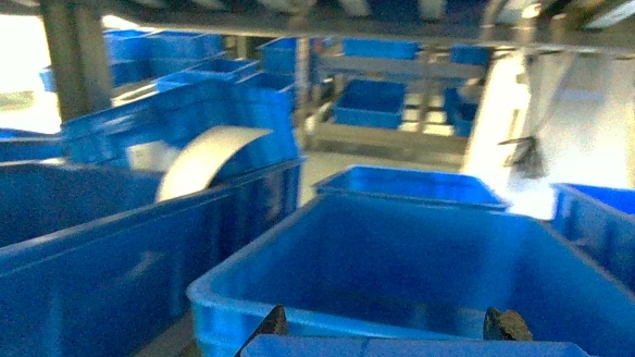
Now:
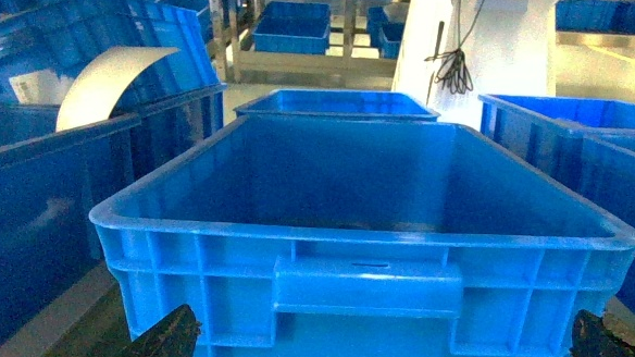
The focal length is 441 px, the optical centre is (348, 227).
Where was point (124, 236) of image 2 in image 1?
[216, 312]
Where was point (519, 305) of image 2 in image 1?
out of view
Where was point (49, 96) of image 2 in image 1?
[158, 163]
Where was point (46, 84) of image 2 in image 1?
[157, 153]
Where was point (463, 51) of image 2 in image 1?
[538, 138]
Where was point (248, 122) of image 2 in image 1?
[325, 200]
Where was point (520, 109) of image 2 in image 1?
[596, 203]
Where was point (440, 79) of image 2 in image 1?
[514, 163]
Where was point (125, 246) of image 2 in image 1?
[215, 320]
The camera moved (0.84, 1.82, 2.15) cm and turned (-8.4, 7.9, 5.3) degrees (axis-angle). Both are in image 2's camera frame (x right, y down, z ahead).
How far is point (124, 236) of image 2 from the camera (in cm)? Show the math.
Same point in image 1: (216, 312)
Lens distortion: small
With the camera's turn undone = (216, 312) rotated by (8.4, -7.9, -5.3) degrees = (156, 264)
Disparity in x = 156 - 124 = 32 px
Pixels from centre = 156 - 348 = -192 px
Depth = (focal length * move right - pixels from centre * move ahead) / disparity = (441 * 0.84 - (-192) * 2.15) / 32 = (370.44 - (-412.8)) / 32 = 783.24 / 32 = 24.5 cm
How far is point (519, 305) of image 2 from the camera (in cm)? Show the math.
Same point in image 1: out of view, so can't triangulate
Depth by eye ~ 25.5 cm
